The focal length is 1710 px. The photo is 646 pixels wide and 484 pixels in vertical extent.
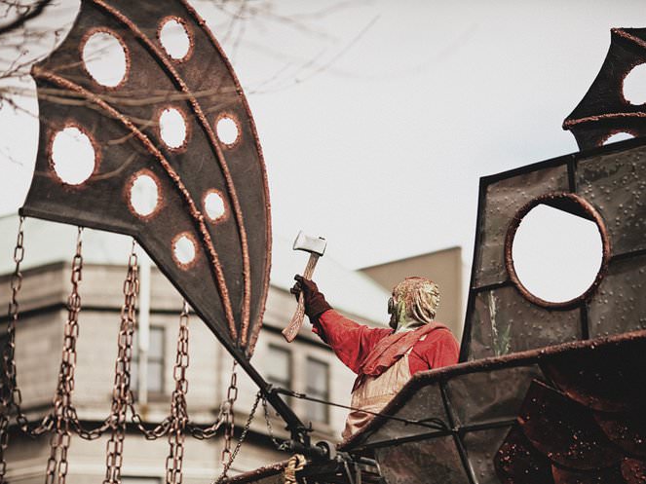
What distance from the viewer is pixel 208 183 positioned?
48.4ft

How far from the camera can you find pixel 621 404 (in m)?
12.2

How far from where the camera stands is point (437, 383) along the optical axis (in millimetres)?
12918

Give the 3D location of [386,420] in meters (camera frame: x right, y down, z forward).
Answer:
(0.49, 1.38, 13.25)

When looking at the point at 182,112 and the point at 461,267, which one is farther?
the point at 461,267

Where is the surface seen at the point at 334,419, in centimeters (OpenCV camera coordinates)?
(28, 426, 4110)

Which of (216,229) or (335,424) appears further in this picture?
(335,424)

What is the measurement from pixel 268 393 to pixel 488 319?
186cm

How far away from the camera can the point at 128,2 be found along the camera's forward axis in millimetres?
14306

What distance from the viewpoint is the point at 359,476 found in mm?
13236

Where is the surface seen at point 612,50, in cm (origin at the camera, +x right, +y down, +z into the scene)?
(285, -189, 1686)

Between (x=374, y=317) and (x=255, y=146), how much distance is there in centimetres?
2713

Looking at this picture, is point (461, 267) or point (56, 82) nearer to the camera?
point (56, 82)

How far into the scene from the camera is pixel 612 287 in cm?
1269

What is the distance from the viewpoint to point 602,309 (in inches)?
500

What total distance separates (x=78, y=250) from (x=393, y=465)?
2942 mm

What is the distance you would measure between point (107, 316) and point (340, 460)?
83.0 ft

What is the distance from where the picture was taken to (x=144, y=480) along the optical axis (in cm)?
3764

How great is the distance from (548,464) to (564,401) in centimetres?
51

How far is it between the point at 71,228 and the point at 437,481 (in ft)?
88.8

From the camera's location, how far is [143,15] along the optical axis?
14424 millimetres
